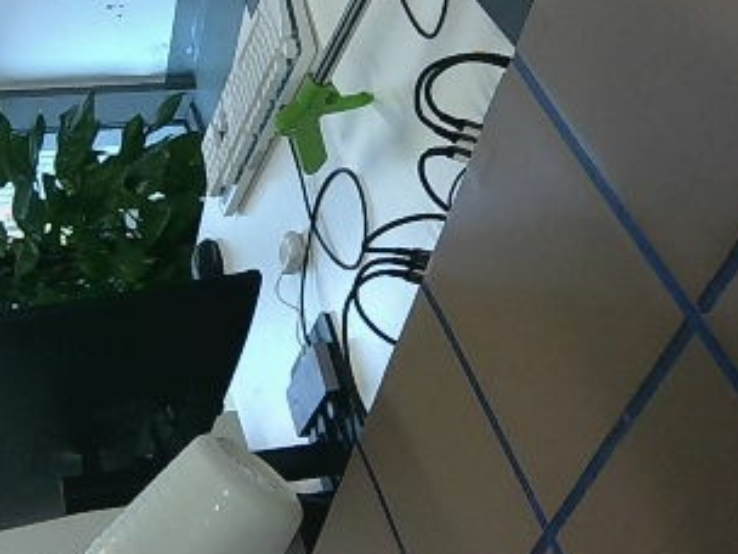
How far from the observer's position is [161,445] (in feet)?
4.40

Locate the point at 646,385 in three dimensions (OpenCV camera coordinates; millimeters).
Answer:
(166, 64, 696)

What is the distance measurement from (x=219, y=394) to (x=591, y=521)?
62.2cm

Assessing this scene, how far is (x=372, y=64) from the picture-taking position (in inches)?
46.09

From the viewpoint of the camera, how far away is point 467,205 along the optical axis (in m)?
0.87

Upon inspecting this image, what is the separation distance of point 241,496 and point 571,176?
33.9 centimetres

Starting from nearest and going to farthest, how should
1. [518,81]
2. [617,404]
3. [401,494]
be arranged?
[617,404] → [518,81] → [401,494]

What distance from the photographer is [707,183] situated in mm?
623

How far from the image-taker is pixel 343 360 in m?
1.32

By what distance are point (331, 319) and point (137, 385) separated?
25.0cm

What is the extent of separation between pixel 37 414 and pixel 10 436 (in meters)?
0.04

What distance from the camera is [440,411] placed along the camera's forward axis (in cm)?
95.0

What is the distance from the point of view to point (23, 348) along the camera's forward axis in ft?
3.57

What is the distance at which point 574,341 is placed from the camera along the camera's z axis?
76.1 centimetres

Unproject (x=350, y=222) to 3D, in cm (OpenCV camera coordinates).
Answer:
(-2.1, -6.1, 126.5)

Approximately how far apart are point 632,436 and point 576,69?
0.758 feet

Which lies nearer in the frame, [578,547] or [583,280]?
[583,280]

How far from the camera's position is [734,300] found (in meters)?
0.62

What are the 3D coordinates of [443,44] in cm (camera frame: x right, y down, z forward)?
(6.7, -21.1, 101.7)

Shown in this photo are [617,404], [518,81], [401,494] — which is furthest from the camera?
[401,494]

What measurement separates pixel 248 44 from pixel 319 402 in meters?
0.47

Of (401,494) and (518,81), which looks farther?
(401,494)
